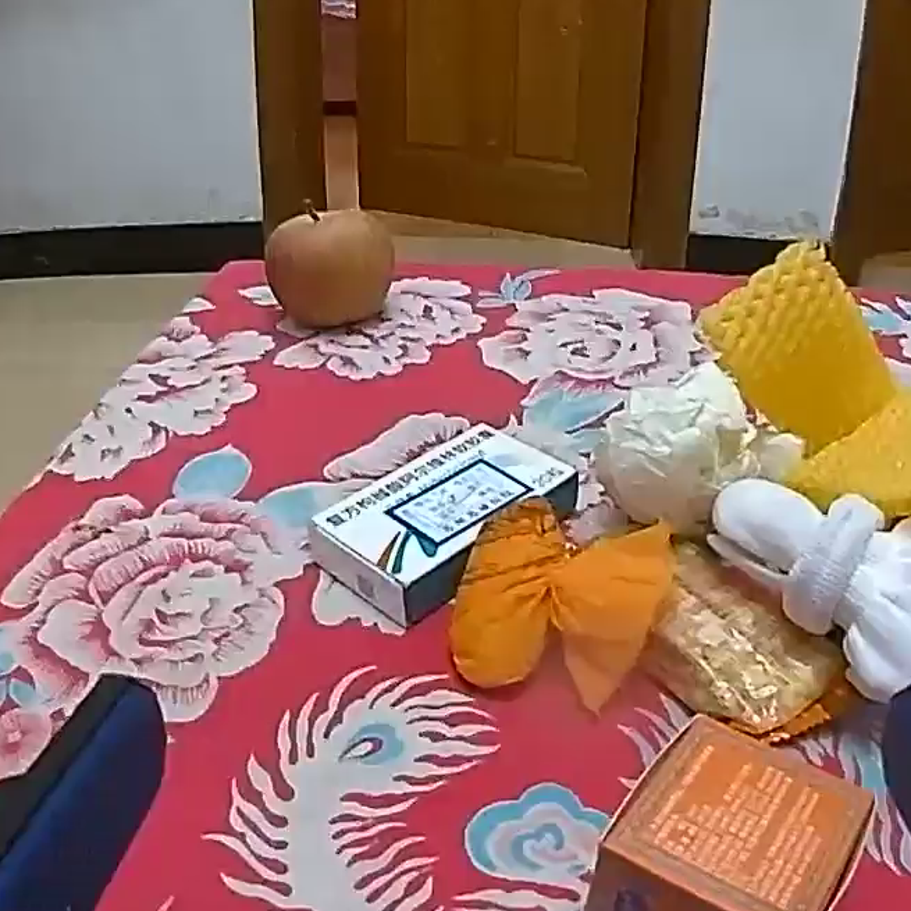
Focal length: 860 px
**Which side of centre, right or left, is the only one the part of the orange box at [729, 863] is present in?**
right

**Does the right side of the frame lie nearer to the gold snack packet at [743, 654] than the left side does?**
yes

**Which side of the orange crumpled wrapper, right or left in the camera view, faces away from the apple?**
right

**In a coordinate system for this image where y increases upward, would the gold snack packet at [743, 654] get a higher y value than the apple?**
no

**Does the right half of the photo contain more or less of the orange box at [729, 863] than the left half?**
more

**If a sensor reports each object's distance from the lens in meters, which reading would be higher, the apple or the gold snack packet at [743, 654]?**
the apple

